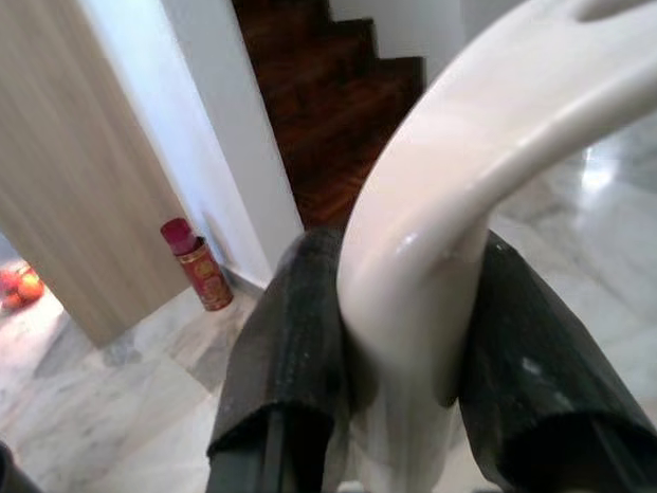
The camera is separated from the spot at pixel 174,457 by 948 mm.
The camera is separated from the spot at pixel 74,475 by 973 mm.
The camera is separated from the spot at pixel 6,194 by 1044 mm.
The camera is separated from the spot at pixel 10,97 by 993 mm.
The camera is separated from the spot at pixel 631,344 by 898 mm.
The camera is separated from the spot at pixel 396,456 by 82 mm.
